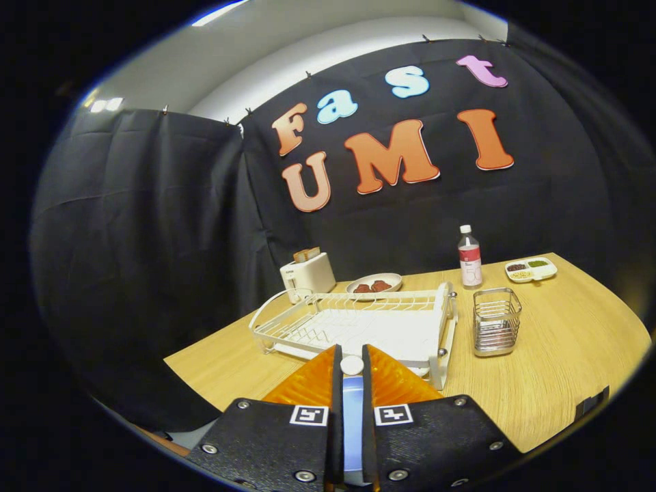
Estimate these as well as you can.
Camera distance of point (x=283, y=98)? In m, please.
I'd estimate 1.002 meters.

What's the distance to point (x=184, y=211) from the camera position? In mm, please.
Somewhere near 927 millimeters.

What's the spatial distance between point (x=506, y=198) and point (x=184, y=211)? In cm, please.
Roughly 138.0 centimeters.

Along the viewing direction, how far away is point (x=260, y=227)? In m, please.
Approximately 1.212 meters.

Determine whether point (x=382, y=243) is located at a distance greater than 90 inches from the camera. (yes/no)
no

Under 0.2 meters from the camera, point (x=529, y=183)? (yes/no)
no

